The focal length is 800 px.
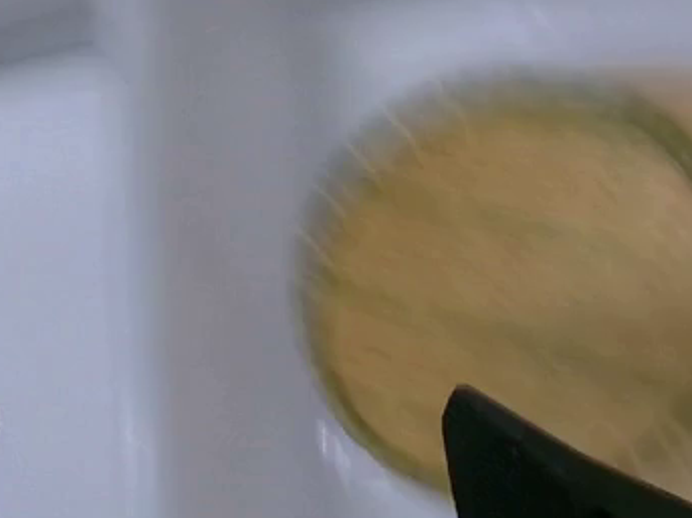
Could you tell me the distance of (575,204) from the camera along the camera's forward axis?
0.340 m

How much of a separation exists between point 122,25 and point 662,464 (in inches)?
11.03

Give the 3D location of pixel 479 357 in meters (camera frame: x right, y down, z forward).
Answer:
(0.055, 0.042, 0.343)

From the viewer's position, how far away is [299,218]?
417mm

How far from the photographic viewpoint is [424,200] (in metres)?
0.352

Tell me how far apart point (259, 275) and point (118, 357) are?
0.361 ft

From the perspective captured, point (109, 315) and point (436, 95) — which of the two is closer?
point (436, 95)

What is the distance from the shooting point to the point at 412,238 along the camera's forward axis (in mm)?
353

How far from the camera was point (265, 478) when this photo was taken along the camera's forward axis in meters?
0.398

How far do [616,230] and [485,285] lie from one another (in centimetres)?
5.6

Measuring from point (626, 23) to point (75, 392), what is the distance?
0.349 metres

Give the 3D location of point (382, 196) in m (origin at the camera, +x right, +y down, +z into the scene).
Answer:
(0.015, -0.027, 0.355)

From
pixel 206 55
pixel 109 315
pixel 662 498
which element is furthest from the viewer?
pixel 109 315

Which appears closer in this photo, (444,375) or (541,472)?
(541,472)

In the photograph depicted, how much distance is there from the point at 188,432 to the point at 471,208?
159 mm

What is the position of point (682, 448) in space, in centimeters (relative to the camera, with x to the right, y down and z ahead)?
(12.8, 7.3, 31.5)

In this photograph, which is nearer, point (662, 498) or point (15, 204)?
point (662, 498)

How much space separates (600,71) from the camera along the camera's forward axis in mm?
369

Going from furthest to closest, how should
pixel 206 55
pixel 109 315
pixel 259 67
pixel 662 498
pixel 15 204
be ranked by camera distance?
pixel 15 204 → pixel 109 315 → pixel 259 67 → pixel 206 55 → pixel 662 498

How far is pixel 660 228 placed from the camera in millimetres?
330

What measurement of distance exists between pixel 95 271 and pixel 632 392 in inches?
11.79

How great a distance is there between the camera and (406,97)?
40.1 cm

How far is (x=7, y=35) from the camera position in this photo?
491 mm
